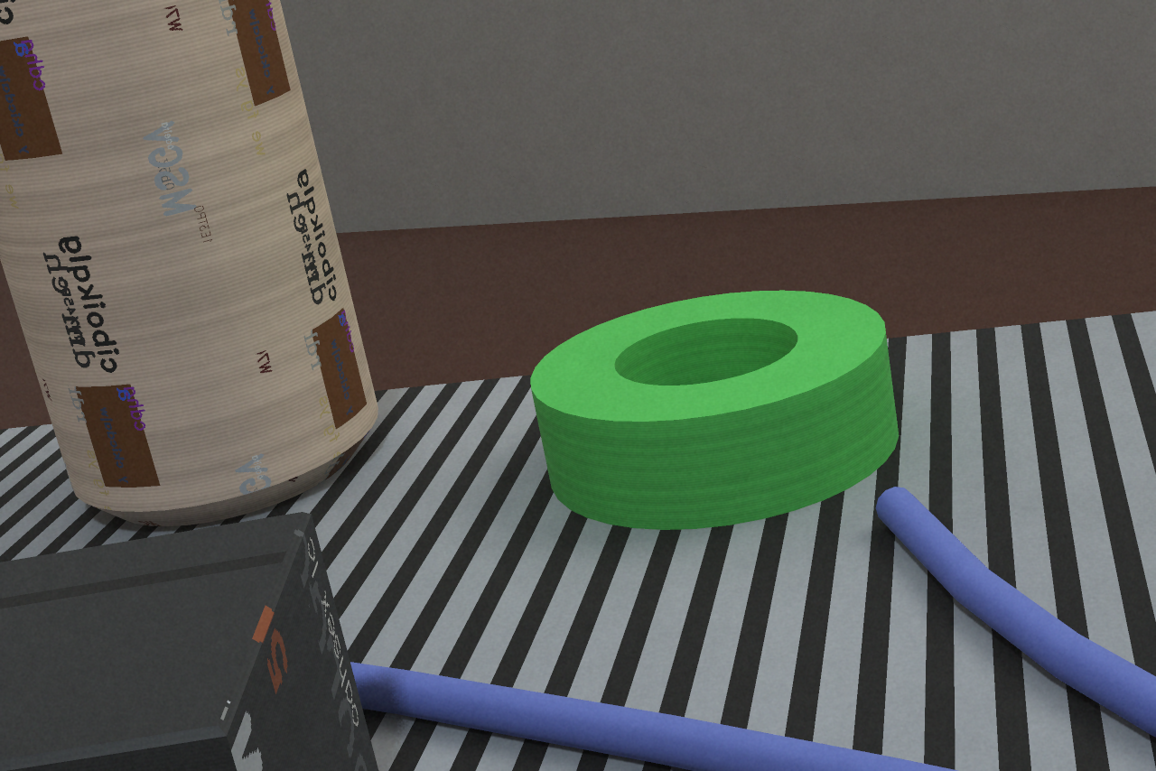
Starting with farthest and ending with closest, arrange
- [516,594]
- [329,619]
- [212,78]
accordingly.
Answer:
[212,78] → [516,594] → [329,619]

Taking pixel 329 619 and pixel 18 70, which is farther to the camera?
pixel 18 70

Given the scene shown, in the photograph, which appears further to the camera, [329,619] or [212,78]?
[212,78]

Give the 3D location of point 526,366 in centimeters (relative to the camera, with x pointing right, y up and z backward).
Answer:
(-8.2, 3.0, -264.9)

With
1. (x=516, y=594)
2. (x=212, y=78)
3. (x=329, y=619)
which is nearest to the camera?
(x=329, y=619)

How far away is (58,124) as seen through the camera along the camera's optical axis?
0.895 ft

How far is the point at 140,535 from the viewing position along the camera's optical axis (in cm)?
30.4

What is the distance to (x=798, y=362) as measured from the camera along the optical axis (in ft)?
0.889

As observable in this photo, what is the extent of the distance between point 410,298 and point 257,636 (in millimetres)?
3008

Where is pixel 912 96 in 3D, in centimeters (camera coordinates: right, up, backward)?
(62.5, 54.0, -307.6)

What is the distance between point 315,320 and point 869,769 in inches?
5.96

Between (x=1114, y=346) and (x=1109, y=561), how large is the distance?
3.31 inches

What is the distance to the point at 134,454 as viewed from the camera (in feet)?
0.964

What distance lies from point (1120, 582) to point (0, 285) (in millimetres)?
3970

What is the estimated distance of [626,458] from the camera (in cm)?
26.3

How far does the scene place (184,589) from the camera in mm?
180

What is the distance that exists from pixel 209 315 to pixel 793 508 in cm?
10.6

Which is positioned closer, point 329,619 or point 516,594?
point 329,619

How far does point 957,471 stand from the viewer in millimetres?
265

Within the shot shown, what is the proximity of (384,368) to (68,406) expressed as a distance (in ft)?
8.169

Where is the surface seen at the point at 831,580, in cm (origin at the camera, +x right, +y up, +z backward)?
(3.7, -2.8, -23.9)

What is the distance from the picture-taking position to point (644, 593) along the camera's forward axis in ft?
0.807

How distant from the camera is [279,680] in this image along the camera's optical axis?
17.0 cm
